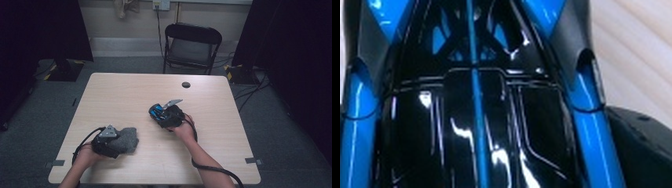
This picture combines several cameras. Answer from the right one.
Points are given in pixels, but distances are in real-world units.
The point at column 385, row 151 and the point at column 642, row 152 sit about 2in from each other.
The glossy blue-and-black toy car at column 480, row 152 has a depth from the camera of 3in.
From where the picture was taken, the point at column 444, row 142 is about 3in away.
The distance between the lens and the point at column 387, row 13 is 3in.
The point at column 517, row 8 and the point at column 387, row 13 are 1in apart.
